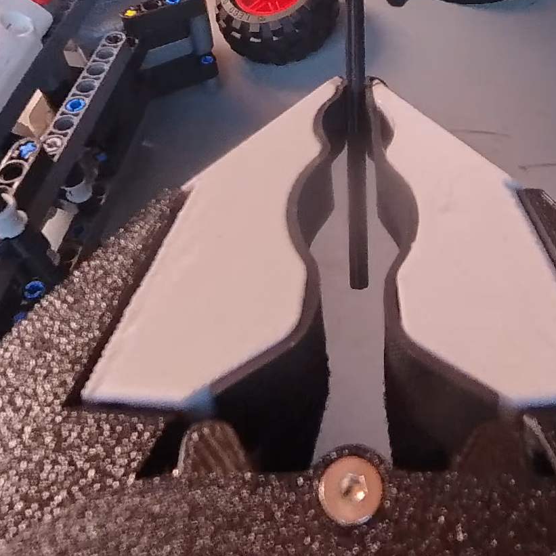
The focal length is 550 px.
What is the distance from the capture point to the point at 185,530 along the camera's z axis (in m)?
0.06

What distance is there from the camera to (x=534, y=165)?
194 millimetres

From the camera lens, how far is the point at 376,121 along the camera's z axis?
4.49 inches

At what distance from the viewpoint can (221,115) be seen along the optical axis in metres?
0.24

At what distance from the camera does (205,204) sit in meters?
0.10

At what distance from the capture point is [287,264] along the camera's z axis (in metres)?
0.08

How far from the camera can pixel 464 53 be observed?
8.51 inches

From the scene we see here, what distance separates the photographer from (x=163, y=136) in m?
0.24
